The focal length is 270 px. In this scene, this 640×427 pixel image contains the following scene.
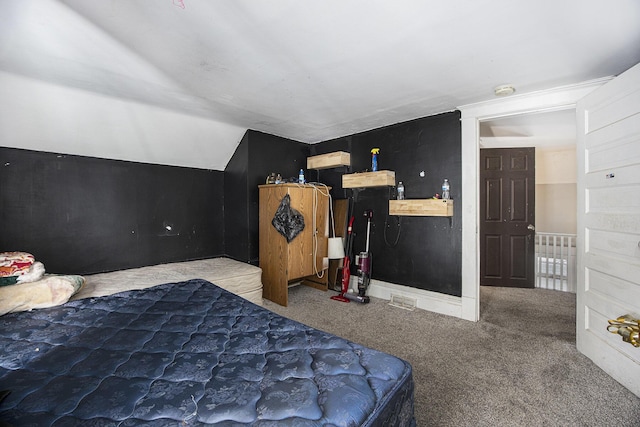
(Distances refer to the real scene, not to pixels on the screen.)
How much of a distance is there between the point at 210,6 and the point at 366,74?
1235 mm

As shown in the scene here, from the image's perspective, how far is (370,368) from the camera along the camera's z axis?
1.05 metres

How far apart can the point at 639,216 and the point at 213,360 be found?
104 inches

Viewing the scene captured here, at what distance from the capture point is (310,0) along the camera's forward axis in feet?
4.59

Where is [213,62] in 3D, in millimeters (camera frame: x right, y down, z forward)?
(-788, -1118, 2002)

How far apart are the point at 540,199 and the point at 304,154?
4350 mm

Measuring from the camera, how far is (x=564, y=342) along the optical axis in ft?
7.88

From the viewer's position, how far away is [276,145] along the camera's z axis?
4.02 meters

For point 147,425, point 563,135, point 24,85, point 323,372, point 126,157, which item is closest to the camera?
point 147,425

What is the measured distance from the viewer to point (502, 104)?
8.93ft

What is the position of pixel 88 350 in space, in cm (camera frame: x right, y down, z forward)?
(-106, 63, 124)

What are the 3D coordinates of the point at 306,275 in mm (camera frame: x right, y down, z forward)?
(-181, 831, 3627)

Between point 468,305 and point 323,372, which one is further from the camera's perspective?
point 468,305

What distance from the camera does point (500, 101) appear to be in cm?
272

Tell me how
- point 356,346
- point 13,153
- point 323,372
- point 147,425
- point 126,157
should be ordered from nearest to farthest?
point 147,425
point 323,372
point 356,346
point 13,153
point 126,157

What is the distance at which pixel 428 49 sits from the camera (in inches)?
72.9

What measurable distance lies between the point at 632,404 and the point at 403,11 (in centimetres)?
271

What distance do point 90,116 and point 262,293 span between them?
2.67 meters

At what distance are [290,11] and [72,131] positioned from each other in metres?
2.66

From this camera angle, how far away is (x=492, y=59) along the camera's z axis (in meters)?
1.98

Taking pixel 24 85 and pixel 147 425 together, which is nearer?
pixel 147 425

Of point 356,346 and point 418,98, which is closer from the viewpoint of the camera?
point 356,346

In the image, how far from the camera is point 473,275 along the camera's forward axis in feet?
9.52
